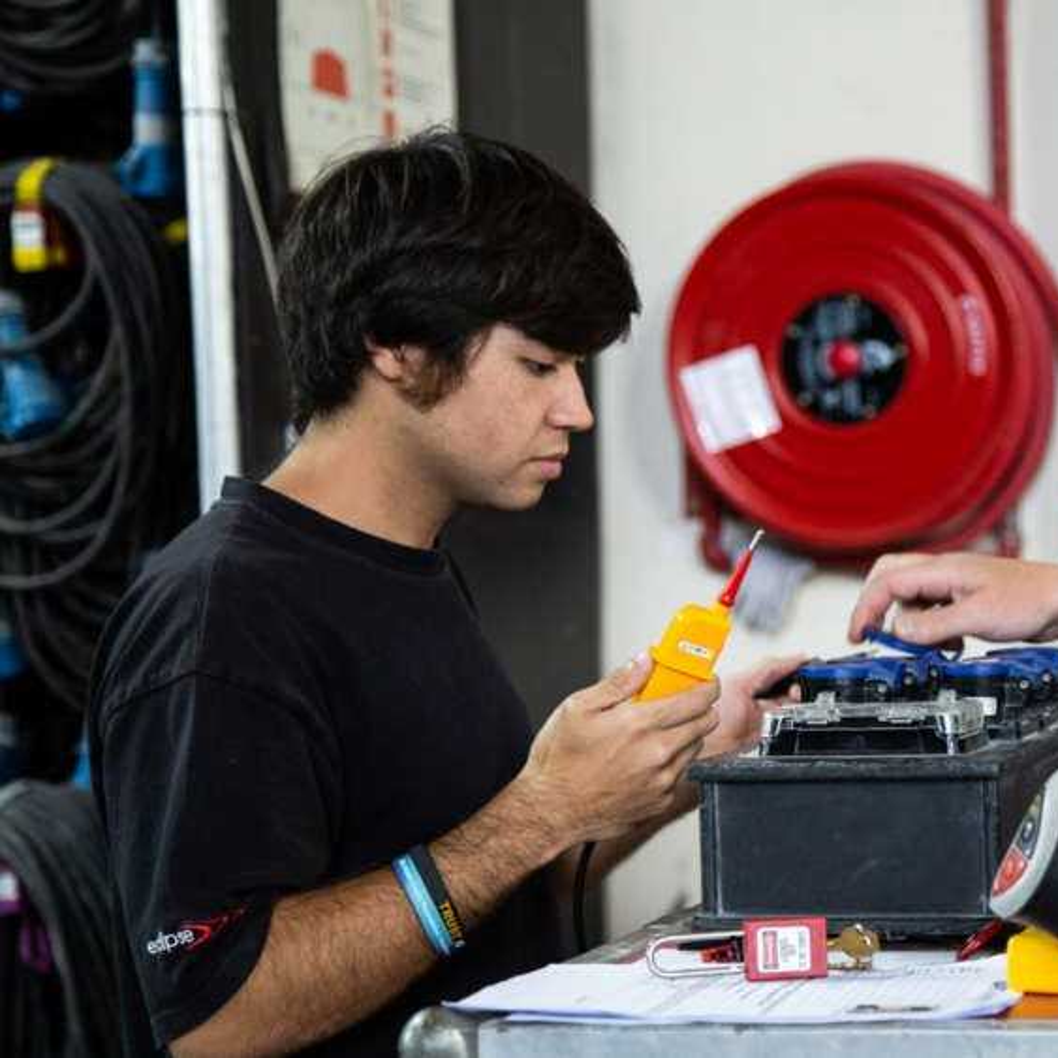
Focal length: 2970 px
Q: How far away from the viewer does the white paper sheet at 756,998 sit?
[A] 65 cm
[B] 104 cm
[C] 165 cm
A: [C] 165 cm
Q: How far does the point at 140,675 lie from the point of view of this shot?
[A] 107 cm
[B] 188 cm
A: [B] 188 cm
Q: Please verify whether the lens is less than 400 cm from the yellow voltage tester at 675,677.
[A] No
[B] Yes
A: [B] Yes
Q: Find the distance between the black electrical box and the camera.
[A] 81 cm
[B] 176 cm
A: [B] 176 cm
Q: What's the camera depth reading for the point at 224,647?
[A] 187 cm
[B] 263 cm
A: [A] 187 cm
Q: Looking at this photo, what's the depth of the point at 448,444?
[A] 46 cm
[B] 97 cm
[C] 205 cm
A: [C] 205 cm
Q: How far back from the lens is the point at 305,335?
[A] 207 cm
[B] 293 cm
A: [A] 207 cm
